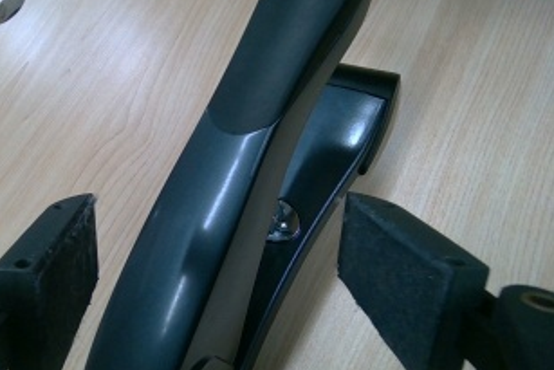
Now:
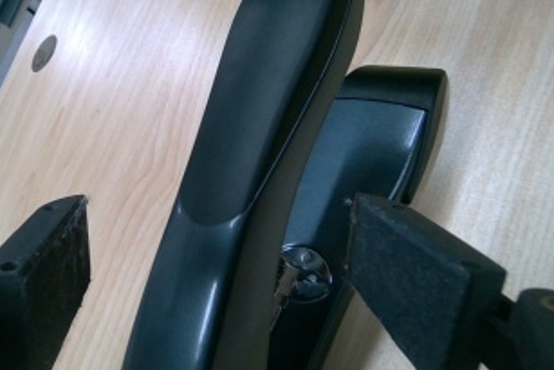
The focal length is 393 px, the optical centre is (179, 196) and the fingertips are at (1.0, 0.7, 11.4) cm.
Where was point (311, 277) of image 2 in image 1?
[281, 225]
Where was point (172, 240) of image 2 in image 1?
[196, 149]
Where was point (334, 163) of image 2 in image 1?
[309, 135]
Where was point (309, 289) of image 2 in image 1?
[276, 236]
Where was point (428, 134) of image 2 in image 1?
[386, 118]
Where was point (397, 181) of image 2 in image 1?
[357, 156]
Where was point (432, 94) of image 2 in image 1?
[391, 88]
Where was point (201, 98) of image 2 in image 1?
[183, 71]
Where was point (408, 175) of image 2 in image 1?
[366, 151]
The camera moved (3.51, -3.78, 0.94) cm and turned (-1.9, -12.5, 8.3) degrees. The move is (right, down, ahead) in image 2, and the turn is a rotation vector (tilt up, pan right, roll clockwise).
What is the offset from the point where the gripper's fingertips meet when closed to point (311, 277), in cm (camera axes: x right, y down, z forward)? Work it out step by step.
Match in image 1: (281, 225)
Lens distortion: small
Corrected for the turn = (281, 225) rotated by (1.9, 12.5, -8.3) degrees = (382, 191)
Shift in y = 191 - 277 = -86 px
Pixels from centre = 191 - 196 = -5 px
Depth = (focal length * move down - pixels from centre * move ahead) / shift = (393 * (-3.78) - (-5) * 0.94) / (-86) = (-1485.54 - (-4.7)) / (-86) = -1480.84 / (-86) = 17.2 cm
Right of the camera = (x - centre x) * depth / focal length = (311 - 179) * 17.2 / 393 = 5.8 cm
Down from the camera = (y - centre y) * depth / focal length = (277 - 196) * 17.2 / 393 = 3.5 cm
From the fingertips = (right, down, depth) - fingertips = (5.8, 3.5, 17.2) - (1.0, 0.7, 11.4) = (4.8, 2.8, 5.8) cm
Between the fingers? no
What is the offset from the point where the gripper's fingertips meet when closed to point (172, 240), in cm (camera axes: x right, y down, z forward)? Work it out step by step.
Match in image 1: (196, 149)
Lens distortion: small
Corrected for the turn = (196, 149) rotated by (1.9, 12.5, -8.3) degrees = (276, 126)
Shift in y = 126 - 240 = -114 px
Pixels from centre = 126 - 196 = -70 px
Depth = (focal length * move down - pixels from centre * move ahead) / shift = (393 * (-3.78) - (-70) * 0.94) / (-114) = (-1485.54 - (-65.8)) / (-114) = -1419.74 / (-114) = 12.5 cm
Right of the camera = (x - centre x) * depth / focal length = (172 - 179) * 12.5 / 393 = -0.2 cm
Down from the camera = (y - centre y) * depth / focal length = (240 - 196) * 12.5 / 393 = 1.4 cm
From the fingertips = (right, down, depth) - fingertips = (-0.2, 1.4, 12.5) - (1.0, 0.7, 11.4) = (-1.2, 0.7, 1.1) cm
Between the fingers? maybe
